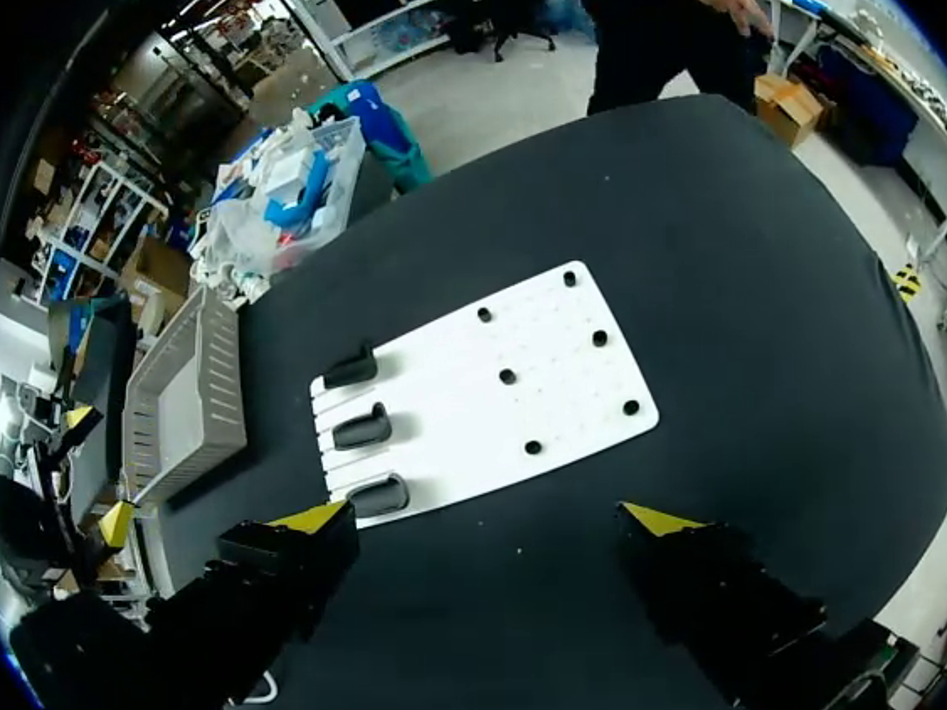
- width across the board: 6.2 in
